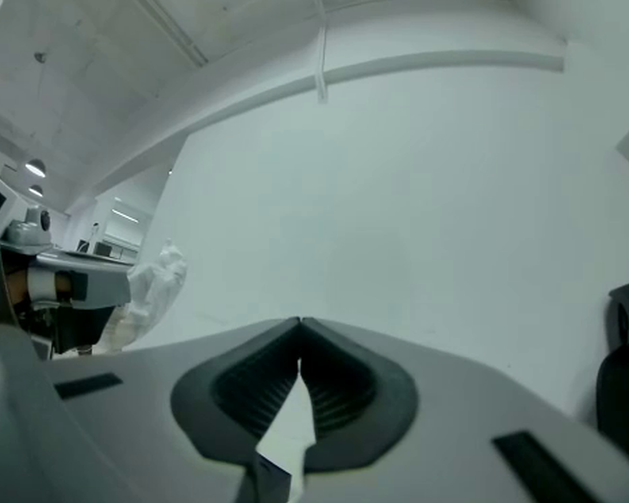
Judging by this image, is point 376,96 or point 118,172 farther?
point 118,172

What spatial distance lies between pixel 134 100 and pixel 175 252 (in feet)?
13.41

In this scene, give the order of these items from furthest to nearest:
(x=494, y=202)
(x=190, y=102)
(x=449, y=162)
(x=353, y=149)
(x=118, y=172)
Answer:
(x=118, y=172)
(x=190, y=102)
(x=353, y=149)
(x=449, y=162)
(x=494, y=202)

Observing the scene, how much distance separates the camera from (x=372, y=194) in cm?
57.9

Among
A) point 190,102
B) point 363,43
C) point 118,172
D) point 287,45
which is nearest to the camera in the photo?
point 363,43

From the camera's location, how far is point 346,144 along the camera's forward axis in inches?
25.74

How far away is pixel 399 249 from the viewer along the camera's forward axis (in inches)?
20.47

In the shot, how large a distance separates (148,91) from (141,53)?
65.8 centimetres

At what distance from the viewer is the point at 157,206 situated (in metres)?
1.00

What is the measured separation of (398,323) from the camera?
1.578ft

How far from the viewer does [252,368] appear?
76 mm

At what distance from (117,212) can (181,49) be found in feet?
11.63

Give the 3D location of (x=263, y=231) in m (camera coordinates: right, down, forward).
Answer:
(-0.176, -0.065, 0.681)

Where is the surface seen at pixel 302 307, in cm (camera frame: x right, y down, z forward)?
(-3.3, 15.8, 57.3)

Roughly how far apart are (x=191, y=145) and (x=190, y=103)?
0.70 m

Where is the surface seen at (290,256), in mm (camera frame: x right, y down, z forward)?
(-74, 15, 624)

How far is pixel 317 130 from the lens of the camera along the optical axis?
28.30 inches

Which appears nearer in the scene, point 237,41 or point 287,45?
point 287,45

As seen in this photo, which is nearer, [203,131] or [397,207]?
[397,207]

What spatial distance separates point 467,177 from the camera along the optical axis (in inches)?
19.21

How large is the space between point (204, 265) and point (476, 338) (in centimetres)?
88.2

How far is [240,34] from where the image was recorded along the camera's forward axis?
49.27 inches

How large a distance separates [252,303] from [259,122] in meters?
0.85
